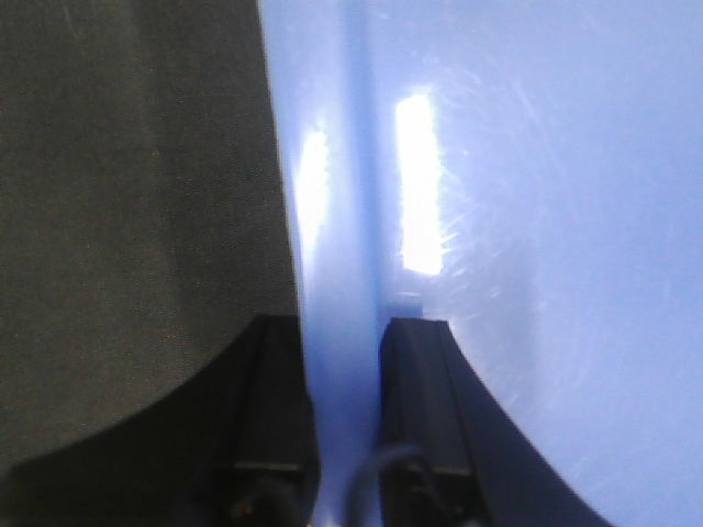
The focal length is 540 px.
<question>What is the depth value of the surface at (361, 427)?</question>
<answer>10.0 cm</answer>
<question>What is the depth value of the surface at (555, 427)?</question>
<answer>15.4 cm</answer>
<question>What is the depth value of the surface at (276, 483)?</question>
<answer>7.4 cm</answer>
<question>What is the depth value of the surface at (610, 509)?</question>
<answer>15.6 cm</answer>
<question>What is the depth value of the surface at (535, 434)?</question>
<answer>15.5 cm</answer>
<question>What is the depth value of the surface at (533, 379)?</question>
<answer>15.3 cm</answer>
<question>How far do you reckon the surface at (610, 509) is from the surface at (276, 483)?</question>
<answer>12.7 cm</answer>
